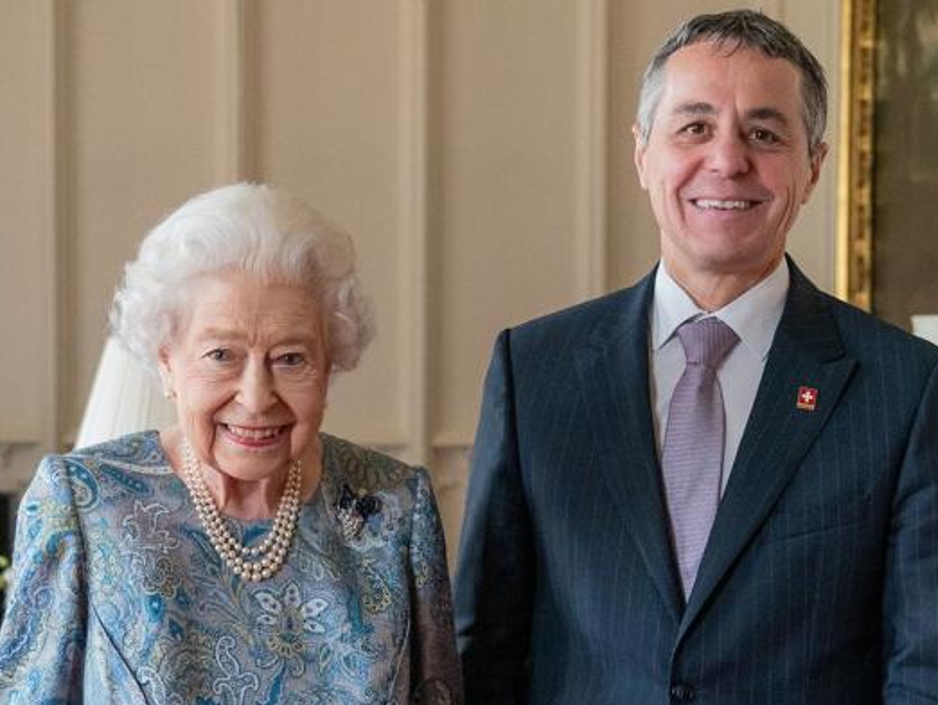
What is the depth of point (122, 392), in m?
4.55
